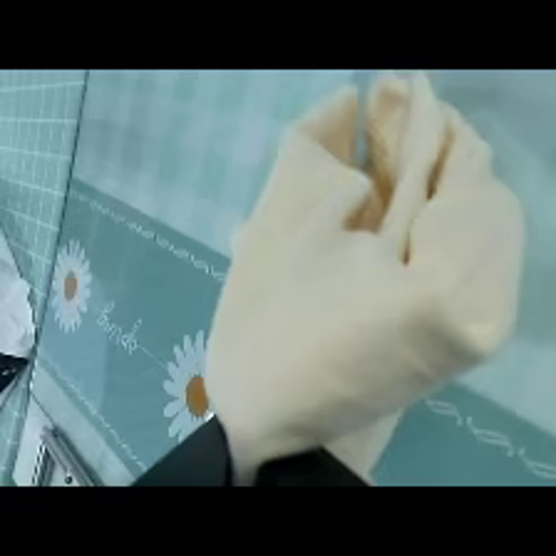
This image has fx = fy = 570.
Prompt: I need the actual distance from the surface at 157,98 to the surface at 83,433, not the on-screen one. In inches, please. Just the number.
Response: 16.6

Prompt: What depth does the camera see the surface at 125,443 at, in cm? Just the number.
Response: 65.7

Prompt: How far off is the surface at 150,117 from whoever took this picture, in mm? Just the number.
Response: 620

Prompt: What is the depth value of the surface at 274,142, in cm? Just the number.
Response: 46.8

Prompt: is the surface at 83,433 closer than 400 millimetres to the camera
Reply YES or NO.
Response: NO

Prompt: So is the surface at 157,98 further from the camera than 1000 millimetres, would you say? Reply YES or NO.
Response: NO

